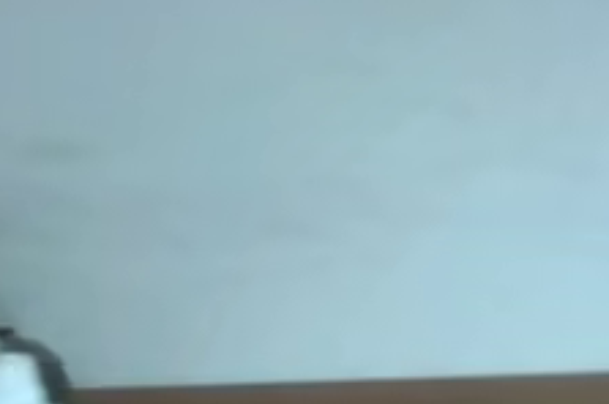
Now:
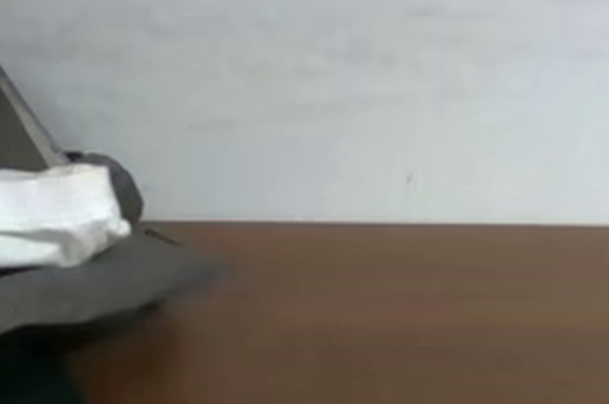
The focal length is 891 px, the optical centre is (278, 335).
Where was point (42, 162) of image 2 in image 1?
out of view
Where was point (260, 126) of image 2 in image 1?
[187, 294]
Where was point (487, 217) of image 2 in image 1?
[408, 370]
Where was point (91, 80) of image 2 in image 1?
[22, 257]
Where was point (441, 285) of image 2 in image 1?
out of view
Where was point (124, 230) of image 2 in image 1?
out of view
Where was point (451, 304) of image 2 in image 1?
out of view
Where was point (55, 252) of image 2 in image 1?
out of view
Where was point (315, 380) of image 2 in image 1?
out of view
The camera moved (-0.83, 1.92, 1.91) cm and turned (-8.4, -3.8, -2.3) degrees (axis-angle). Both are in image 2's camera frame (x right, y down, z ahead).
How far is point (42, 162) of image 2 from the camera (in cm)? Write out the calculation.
In image 1: out of view, so can't triangulate
Depth by eye ≈ 51.4 cm
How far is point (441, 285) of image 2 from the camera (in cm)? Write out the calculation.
In image 1: out of view, so can't triangulate
Depth by eye ≈ 55.4 cm
